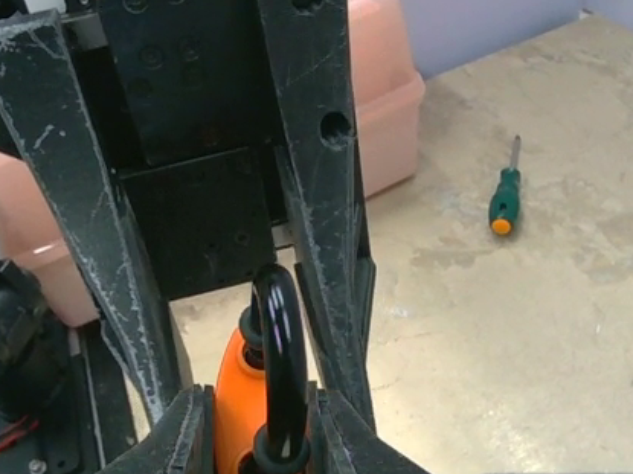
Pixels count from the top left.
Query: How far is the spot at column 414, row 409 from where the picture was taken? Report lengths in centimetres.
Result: Roughly 51.9 centimetres.
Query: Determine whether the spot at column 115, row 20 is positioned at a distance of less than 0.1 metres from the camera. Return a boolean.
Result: False
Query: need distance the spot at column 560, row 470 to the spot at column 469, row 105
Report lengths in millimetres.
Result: Roughly 460 millimetres.
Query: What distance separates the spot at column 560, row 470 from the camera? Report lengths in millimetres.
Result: Roughly 464 millimetres.
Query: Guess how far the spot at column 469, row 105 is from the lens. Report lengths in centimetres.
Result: Roughly 79.8 centimetres.
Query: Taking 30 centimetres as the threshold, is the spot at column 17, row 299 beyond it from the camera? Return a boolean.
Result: True
